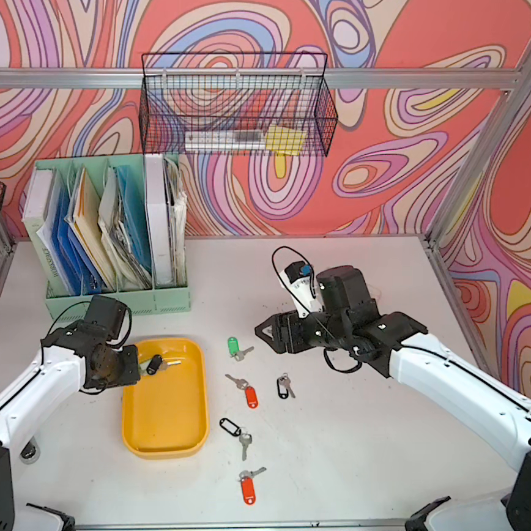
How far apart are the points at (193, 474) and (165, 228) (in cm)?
50.1
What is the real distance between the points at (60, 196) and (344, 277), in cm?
65.8
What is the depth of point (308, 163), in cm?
110.3
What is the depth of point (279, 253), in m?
0.682
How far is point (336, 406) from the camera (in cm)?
93.2
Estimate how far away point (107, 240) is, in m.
0.953
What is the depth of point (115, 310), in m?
0.721
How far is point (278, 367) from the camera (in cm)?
98.6
